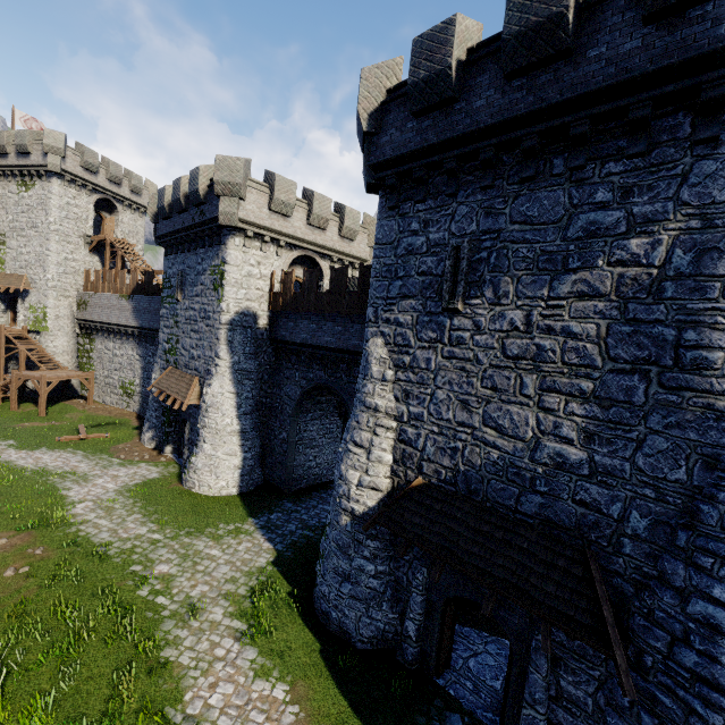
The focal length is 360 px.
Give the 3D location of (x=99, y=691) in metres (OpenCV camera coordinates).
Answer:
(-6.33, 7.91, 8.71)

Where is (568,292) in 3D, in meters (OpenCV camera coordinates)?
(4.44, -1.52, 7.83)

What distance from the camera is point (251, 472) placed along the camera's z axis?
20.2 m

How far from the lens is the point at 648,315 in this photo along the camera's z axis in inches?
271

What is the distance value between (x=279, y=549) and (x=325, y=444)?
7.52 meters

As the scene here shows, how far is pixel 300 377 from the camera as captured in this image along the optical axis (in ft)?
64.5

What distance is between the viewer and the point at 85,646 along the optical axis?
9.84m

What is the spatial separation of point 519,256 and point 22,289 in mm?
41056

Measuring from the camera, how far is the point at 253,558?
14.2m

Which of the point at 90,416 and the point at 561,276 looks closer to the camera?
the point at 561,276

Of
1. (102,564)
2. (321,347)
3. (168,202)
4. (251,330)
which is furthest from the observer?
(168,202)

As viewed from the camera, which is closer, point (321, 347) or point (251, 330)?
point (321, 347)

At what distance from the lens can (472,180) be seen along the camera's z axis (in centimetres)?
940

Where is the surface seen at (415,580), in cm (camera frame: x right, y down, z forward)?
(149, 609, 1015)

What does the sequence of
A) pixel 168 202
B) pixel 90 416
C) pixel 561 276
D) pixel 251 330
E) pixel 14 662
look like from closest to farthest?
pixel 561 276 < pixel 14 662 < pixel 251 330 < pixel 168 202 < pixel 90 416

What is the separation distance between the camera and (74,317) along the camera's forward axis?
34333 mm

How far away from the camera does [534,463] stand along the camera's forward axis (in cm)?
824

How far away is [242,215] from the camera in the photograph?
18.4 meters

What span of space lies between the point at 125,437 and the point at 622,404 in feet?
96.9

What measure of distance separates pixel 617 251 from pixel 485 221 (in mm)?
3066

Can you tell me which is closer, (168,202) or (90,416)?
(168,202)

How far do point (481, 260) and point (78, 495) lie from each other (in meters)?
20.9

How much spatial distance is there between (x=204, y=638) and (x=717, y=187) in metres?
15.9
